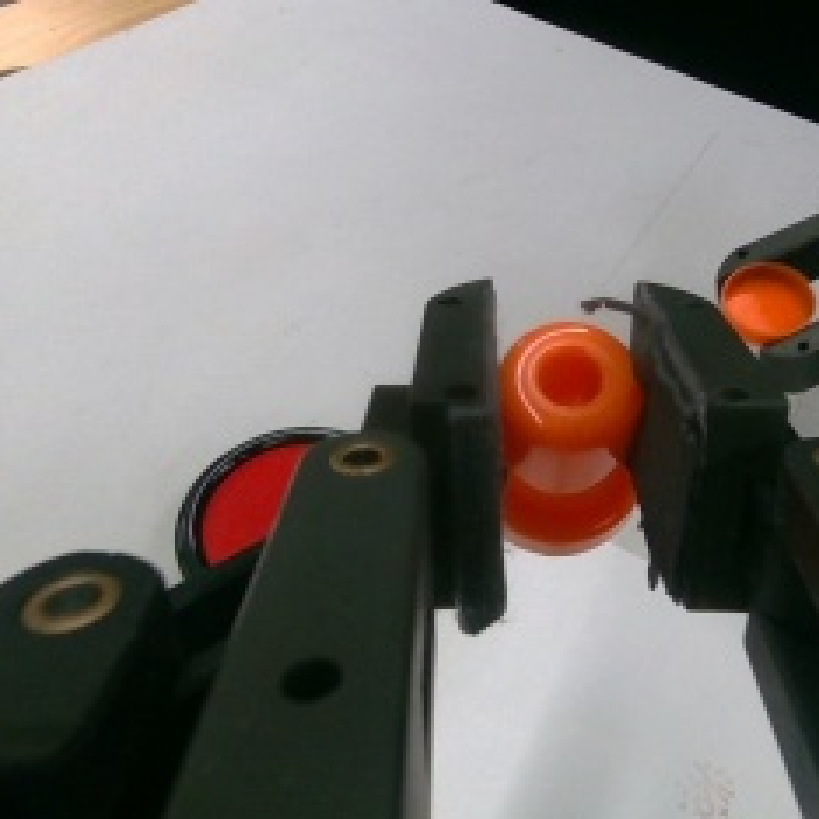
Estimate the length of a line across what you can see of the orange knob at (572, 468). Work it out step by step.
Actual size ≈ 3.2 cm
Edges: (572, 323), (572, 551)
Apparent size = 551 − 323 = 228 px
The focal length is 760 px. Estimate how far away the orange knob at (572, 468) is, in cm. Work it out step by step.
Distance from the camera = focal length × actual size ÷ apparent size = 760 × 3.2 ÷ 228 = 10.7 cm
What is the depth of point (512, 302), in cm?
30.8
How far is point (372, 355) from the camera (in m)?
0.276
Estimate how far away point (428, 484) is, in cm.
7.6
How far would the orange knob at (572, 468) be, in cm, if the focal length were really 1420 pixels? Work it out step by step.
Distance from the camera = focal length × actual size ÷ apparent size = 1420 × 3.2 ÷ 228 = 19.9 cm
